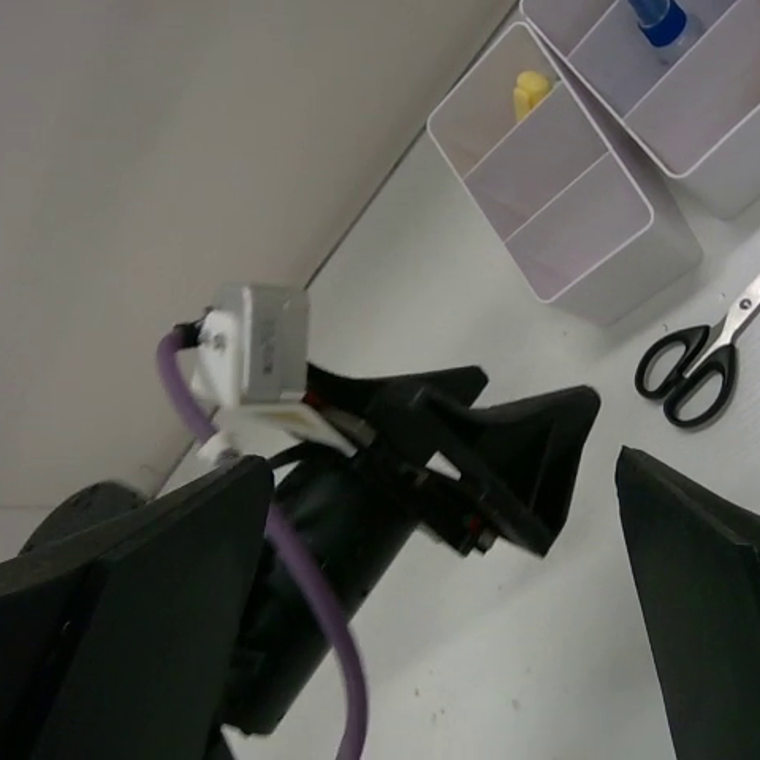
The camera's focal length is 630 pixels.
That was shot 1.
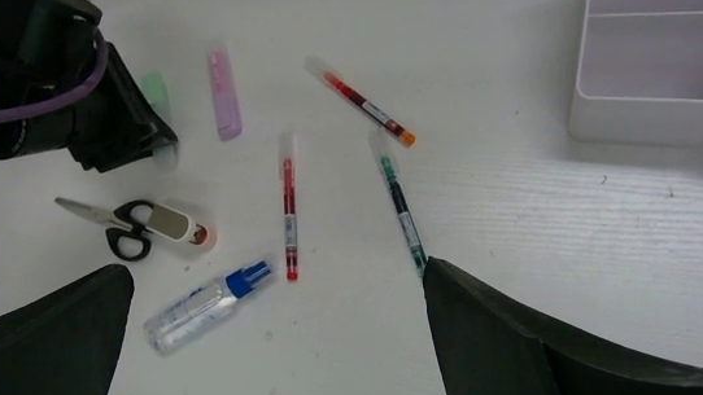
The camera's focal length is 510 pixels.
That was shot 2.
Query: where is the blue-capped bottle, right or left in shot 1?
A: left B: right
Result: B
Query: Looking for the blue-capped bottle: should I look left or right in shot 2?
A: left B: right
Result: A
